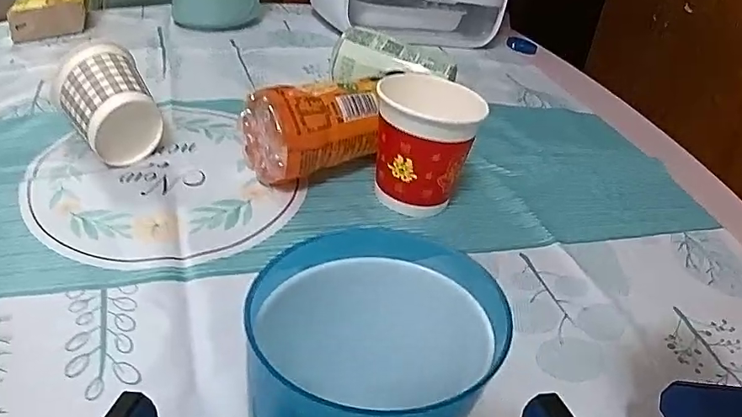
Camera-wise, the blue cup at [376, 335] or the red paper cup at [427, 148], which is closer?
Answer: blue cup
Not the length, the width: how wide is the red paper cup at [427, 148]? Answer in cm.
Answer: 5.7
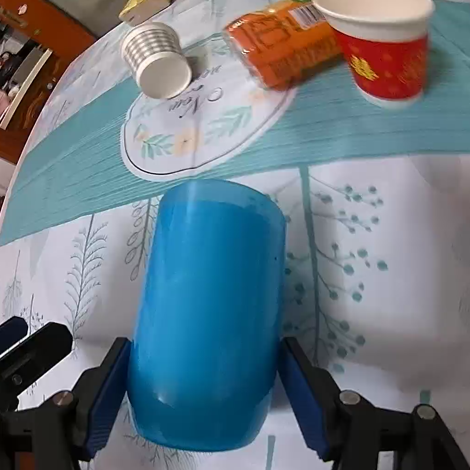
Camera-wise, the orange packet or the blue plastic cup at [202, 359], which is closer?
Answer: blue plastic cup
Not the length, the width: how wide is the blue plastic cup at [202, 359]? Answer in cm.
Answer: 5.6
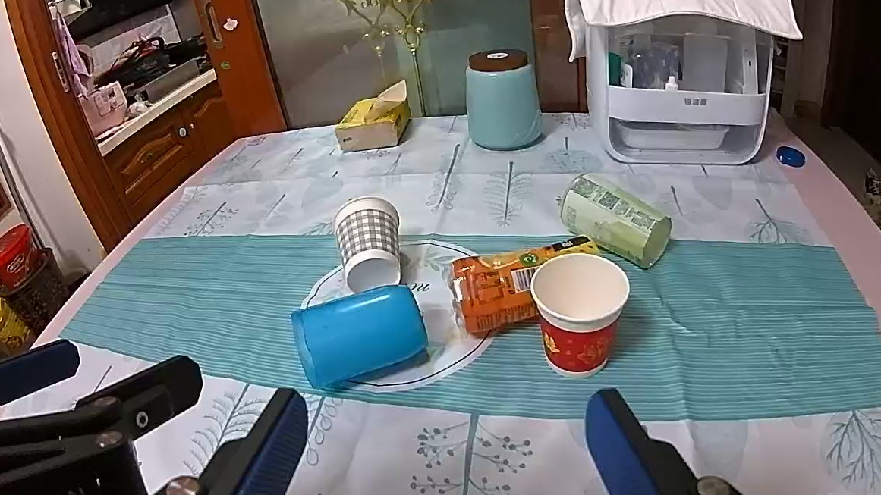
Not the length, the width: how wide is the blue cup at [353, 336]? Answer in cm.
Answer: 6.3
